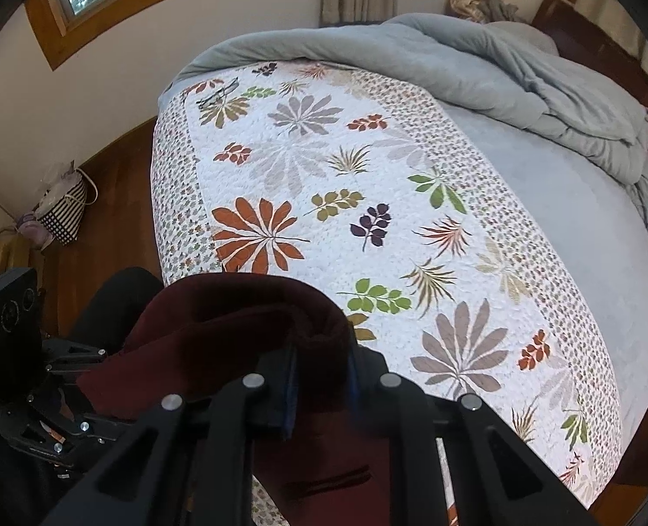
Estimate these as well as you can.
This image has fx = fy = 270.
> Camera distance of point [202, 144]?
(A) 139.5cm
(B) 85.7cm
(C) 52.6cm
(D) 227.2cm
(C)
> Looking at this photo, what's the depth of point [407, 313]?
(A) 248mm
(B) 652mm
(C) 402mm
(C)
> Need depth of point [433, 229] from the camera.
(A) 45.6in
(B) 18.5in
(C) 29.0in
(B)
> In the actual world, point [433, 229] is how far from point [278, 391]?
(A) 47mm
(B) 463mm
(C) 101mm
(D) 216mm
(B)
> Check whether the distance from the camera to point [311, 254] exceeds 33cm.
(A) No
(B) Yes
(B)
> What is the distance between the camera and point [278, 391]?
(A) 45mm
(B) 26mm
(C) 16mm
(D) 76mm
(D)
